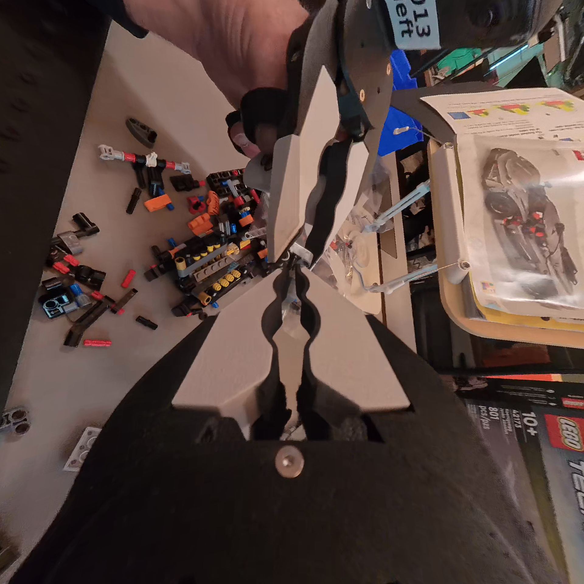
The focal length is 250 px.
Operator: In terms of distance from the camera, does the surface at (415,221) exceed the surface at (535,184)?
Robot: Yes.
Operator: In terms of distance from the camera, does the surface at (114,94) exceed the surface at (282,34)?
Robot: Yes.
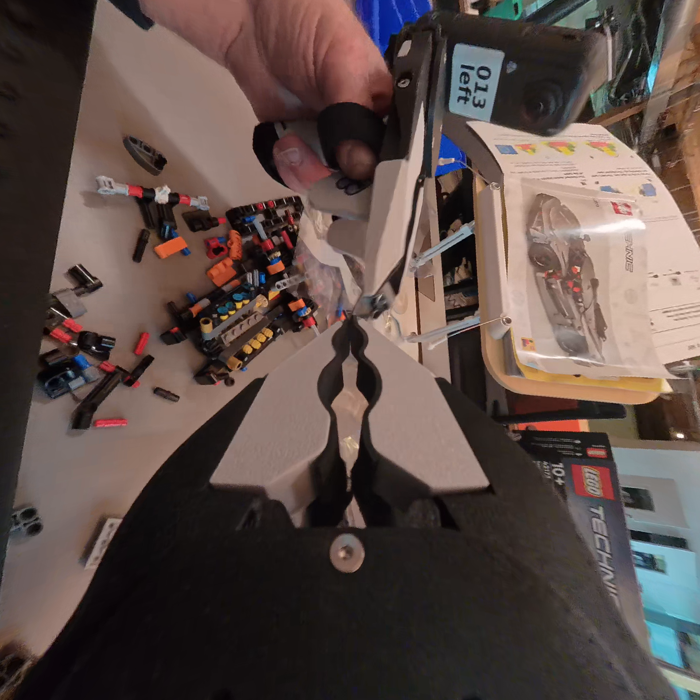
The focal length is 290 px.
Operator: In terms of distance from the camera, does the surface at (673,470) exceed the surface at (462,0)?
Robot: Yes.
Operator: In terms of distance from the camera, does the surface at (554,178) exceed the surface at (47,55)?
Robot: Yes.
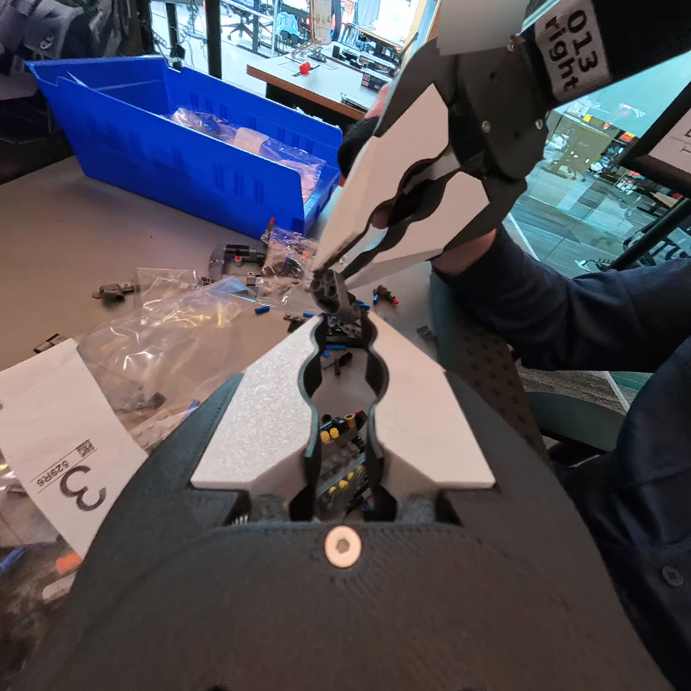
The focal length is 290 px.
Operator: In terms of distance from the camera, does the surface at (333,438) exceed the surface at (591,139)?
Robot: No.
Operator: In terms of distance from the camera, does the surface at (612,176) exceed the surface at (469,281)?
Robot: Yes.
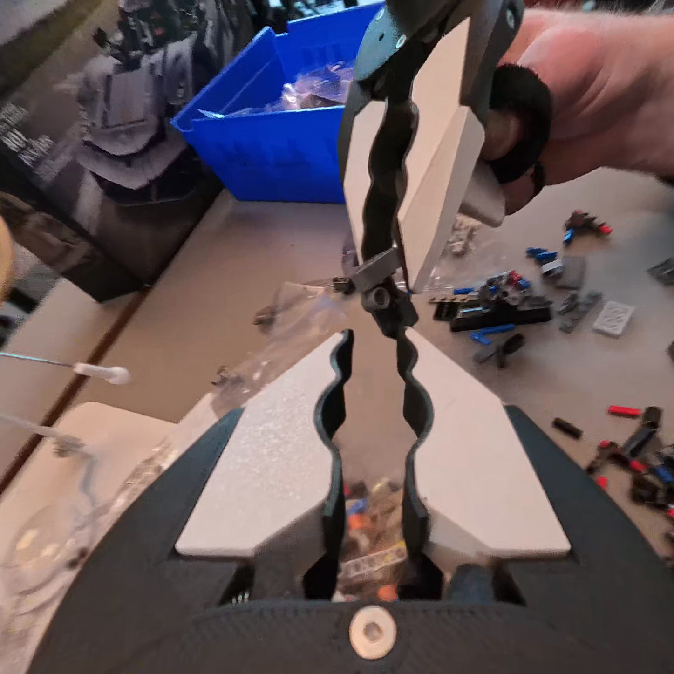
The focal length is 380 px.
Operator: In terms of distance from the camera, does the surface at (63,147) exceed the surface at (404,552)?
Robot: Yes.
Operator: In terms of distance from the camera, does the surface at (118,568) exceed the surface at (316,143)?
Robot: No.
